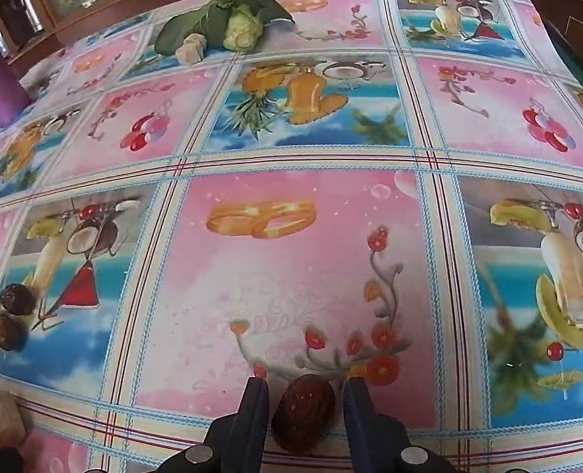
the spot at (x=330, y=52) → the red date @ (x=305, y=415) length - 11.0 inches
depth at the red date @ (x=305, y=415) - 4.2 inches
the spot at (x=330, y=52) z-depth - 10.9 inches
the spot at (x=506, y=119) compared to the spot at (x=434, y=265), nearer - The spot at (x=434, y=265)
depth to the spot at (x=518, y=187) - 6.6 inches
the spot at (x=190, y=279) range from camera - 6.3 inches
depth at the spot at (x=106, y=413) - 5.0 inches
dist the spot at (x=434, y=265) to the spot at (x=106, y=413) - 6.3 inches
